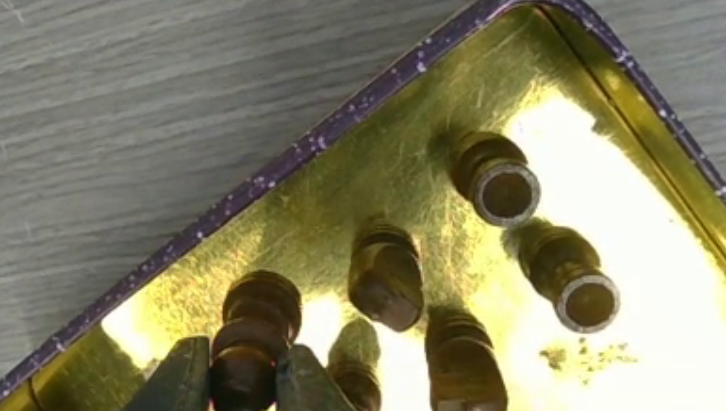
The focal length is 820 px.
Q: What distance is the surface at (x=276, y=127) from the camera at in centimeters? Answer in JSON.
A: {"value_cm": 20.6}
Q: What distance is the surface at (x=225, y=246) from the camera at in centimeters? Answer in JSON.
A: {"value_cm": 21.0}
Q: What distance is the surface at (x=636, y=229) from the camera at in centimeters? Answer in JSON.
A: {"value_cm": 20.4}
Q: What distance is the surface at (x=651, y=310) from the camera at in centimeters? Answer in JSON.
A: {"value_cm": 20.9}
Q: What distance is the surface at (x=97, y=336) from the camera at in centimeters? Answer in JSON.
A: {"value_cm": 21.7}
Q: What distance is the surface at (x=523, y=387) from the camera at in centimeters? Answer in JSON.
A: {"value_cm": 21.5}
